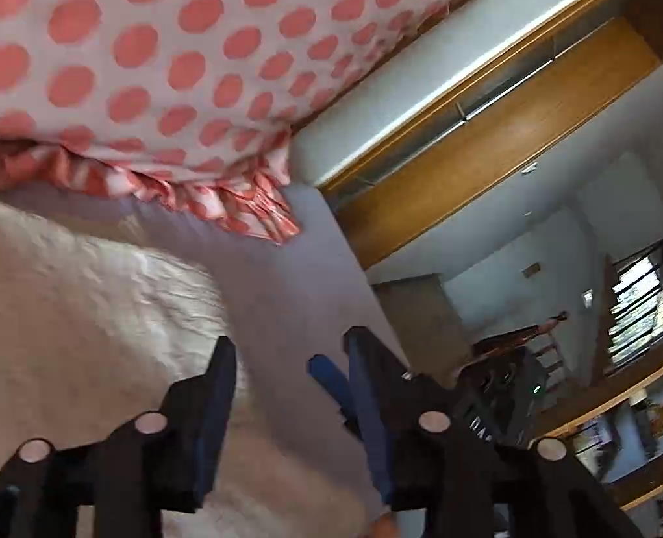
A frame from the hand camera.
Which is nearer to us in this shot, the spot near (523, 112) or the pale lilac bed sheet near (315, 254)?
The pale lilac bed sheet is nearer.
please estimate depth for the spot at pixel (404, 524)
Round it.
Approximately 0.20 m.
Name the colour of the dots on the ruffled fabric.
Coral red
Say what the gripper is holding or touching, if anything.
The gripper doesn't appear to be holding anything; its jaws are open.
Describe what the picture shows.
A tilted view past a gripper's dark open jaws shows a bed with a polka-dot ruffled pillow, a pale fuzzy cloth and a lilac-grey sheet, with a wooden bed frame and a room with a window beyond.
